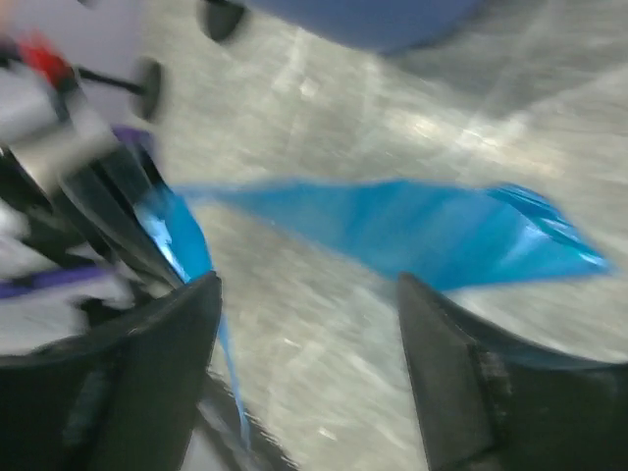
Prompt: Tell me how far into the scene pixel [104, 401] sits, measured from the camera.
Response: 7.2 centimeters.

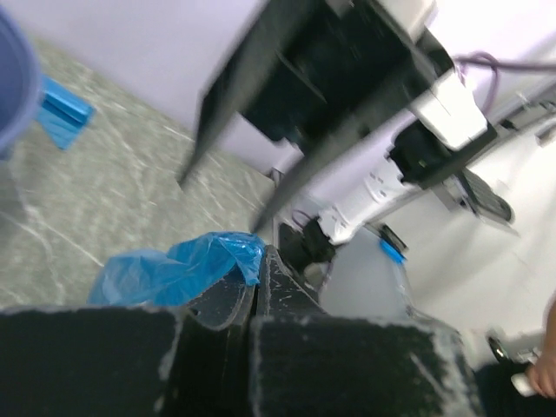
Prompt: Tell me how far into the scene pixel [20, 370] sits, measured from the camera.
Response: 3.1 centimeters.

